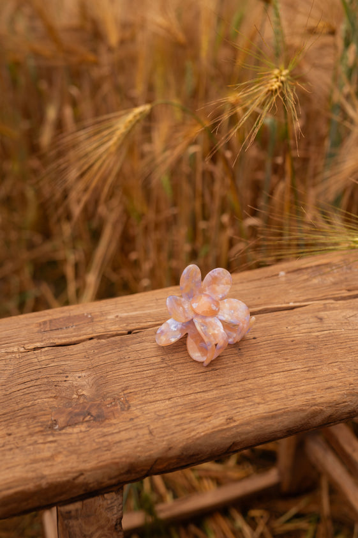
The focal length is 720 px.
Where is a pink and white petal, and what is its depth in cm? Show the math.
Position in the image: (190, 281)
Edges: (187, 298), (193, 264)
Apparent span = √((193 - 187)² + (298 - 264)²) = 35 px
True span ≈ 2.6 cm
Depth = focal length · true span / apparent span = 720 · 2.6 / 35 = 53.5 cm
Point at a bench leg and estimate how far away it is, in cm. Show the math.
Position in the image: (92, 517)
Edges: (57, 526), (122, 510)
Apparent span = √((122 - 57)² + (526 - 510)²) = 67 px
True span ≈ 4.6 cm
Depth = focal length · true span / apparent span = 720 · 4.6 / 67 = 49.4 cm
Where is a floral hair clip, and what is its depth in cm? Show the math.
Position in the image: (204, 314)
Edges: (195, 359), (214, 269)
Apparent span = √((214 - 195)² + (359 - 269)²) = 92 px
True span ≈ 6.7 cm
Depth = focal length · true span / apparent span = 720 · 6.7 / 92 = 52.4 cm
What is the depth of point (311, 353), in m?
0.54
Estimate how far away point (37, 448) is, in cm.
46.4
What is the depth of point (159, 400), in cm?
49.7
